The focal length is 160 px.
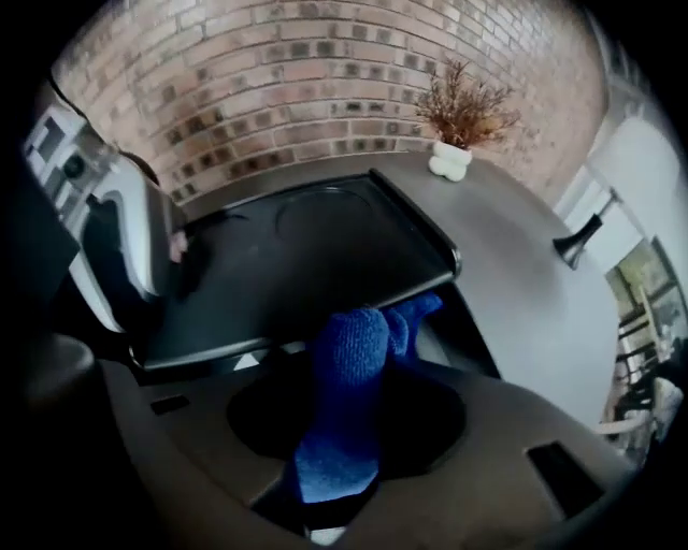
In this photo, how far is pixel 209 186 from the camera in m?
0.430

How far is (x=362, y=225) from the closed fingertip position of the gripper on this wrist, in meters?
0.093

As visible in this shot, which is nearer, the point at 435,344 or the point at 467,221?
the point at 435,344

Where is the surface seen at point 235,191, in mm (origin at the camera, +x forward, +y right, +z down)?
(320, -259, -192)

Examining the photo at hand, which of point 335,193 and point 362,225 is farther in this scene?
point 335,193

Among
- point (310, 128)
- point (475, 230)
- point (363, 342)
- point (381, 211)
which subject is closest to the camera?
point (363, 342)

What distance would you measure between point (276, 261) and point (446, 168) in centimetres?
43.6

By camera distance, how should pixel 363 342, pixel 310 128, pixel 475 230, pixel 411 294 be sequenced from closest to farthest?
pixel 363 342, pixel 411 294, pixel 475 230, pixel 310 128

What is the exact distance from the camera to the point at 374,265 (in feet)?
0.334

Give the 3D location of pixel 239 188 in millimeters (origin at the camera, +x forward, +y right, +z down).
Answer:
(329, -258, -204)

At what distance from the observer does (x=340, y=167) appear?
1.179 feet

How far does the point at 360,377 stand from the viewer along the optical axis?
0.249 feet

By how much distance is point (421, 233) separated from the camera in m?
0.115

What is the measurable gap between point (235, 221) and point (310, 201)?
7.1 centimetres

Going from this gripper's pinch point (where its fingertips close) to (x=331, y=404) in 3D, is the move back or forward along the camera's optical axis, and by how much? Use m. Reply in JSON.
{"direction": "back", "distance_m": 0.035}

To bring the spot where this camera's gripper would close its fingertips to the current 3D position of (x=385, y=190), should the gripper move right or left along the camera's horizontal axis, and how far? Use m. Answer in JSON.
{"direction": "right", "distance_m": 0.045}

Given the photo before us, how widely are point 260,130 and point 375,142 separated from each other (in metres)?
0.388

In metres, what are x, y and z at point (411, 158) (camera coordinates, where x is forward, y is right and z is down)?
(0.411, 0.200, -0.344)

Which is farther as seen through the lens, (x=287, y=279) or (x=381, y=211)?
(x=381, y=211)

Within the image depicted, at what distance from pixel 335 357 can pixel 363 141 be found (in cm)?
64.8

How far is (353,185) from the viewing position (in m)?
0.152

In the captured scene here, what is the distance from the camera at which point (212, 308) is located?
3.40 inches

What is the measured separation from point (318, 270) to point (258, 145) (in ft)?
1.820

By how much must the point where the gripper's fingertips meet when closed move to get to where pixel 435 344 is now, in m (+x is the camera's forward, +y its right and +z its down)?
(0.035, 0.097, 0.019)

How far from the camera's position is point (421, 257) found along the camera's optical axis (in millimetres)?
104

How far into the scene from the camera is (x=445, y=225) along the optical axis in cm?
23.9

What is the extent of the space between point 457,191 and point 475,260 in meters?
0.212
